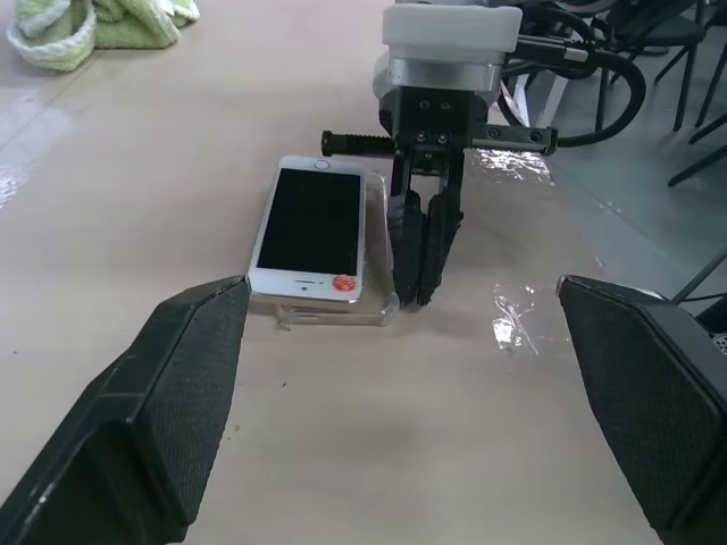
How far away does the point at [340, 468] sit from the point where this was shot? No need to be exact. Approx. 0.16 m.
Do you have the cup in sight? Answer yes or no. No.
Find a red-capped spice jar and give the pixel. Red-capped spice jar not visible.
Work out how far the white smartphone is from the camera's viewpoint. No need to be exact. Approx. 0.24 m.
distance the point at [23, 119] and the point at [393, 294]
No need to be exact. Approx. 0.30 m.
